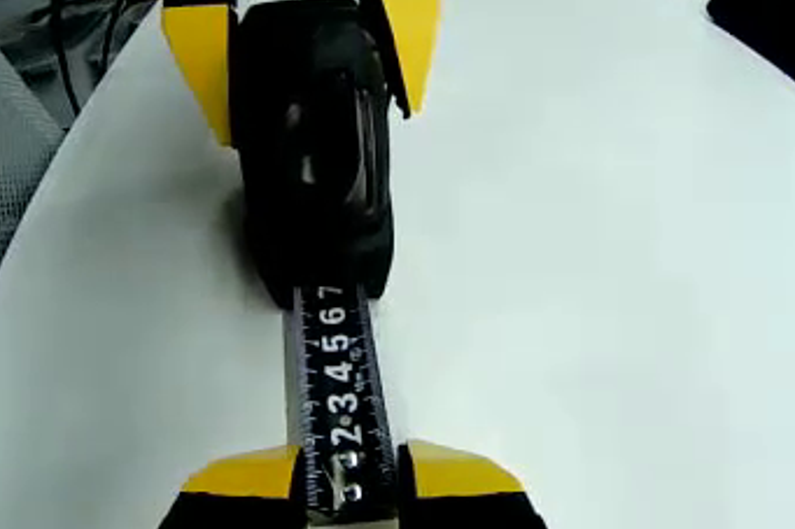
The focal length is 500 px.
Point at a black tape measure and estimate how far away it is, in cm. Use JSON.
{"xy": [348, 453], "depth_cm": 11.3}
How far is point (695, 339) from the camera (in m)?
0.142
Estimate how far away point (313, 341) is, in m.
0.140
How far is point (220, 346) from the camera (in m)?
0.155
